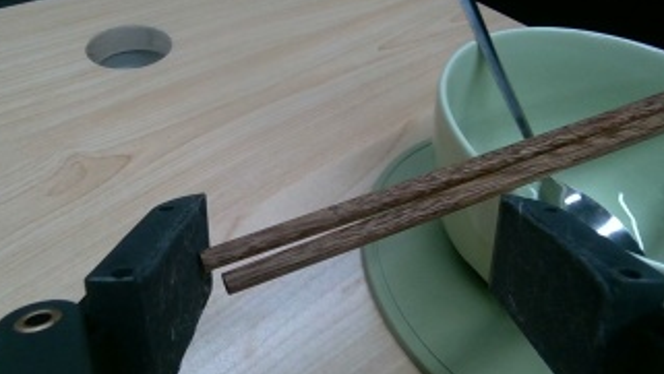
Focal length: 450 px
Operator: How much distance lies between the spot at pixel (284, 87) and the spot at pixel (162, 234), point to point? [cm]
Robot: 19.1
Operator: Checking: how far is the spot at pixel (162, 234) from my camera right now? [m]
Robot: 0.079
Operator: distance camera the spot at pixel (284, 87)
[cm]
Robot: 25.8
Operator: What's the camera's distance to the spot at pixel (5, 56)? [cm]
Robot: 25.0
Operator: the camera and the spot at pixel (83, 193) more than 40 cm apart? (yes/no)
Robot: no
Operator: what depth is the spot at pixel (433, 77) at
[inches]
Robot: 11.2
